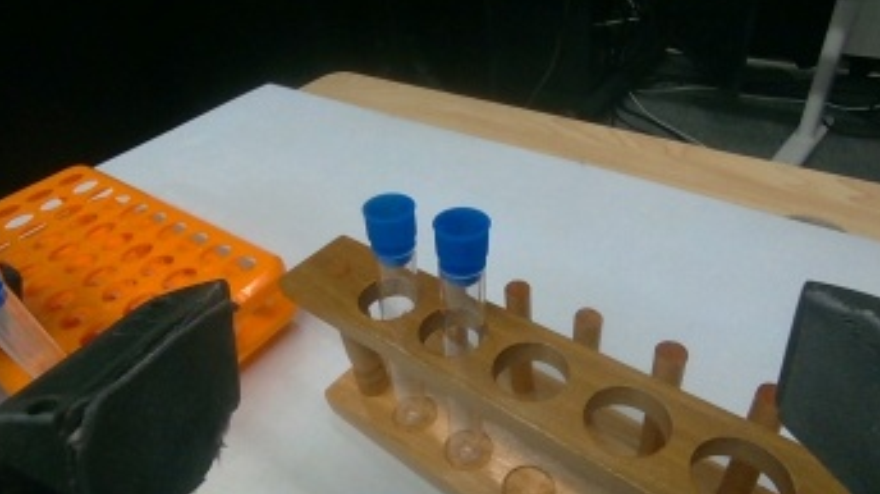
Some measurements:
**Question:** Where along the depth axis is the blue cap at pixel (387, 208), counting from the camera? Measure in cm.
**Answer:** Maybe 17.0cm.

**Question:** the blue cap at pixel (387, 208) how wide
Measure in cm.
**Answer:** About 1.5cm across.

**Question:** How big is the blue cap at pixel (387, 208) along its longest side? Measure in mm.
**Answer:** I make the blue cap at pixel (387, 208) about 22mm.

